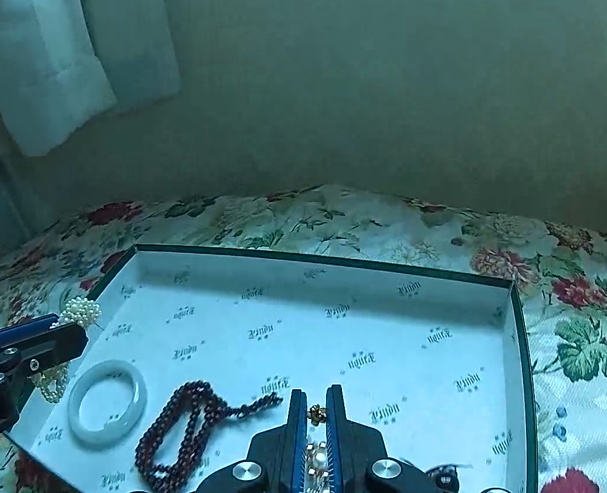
<question>please estimate depth for the tray at <313, 262>
A. 57 centimetres
B. 27 centimetres</question>
<answer>B.</answer>
<question>What's farther from the viewpoint: point <399, 54> or the pearls at <81, 310>?
A. point <399, 54>
B. the pearls at <81, 310></question>
<answer>A.</answer>
<question>How much farther off is point <439, 145> than point <210, 378>?
A. 36 centimetres
B. 7 centimetres
C. 21 centimetres
D. 12 centimetres</question>
<answer>C.</answer>
<question>6.9 centimetres: is point <570, 463> farther than that from the camera?
A. No
B. Yes</question>
<answer>B.</answer>
<question>Give me the range from the camera to point <471, 60>.
A. 25 centimetres
B. 36 centimetres</question>
<answer>B.</answer>
<question>i need the depth for point <285, 46>
A. 24 centimetres
B. 41 centimetres</question>
<answer>B.</answer>
<question>Now find how far the tray at <313, 262> is from the pearls at <81, 310>.
A. 4 centimetres
B. 17 centimetres
C. 10 centimetres
D. 6 centimetres</question>
<answer>B.</answer>
